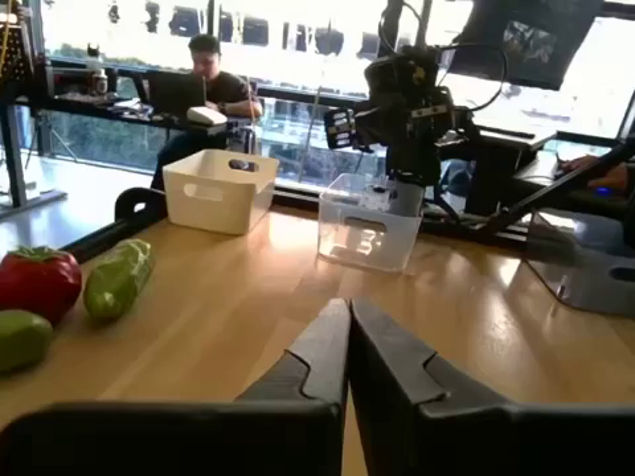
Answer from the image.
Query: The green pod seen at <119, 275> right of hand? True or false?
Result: False.
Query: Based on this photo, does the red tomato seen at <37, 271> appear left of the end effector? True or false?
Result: True.
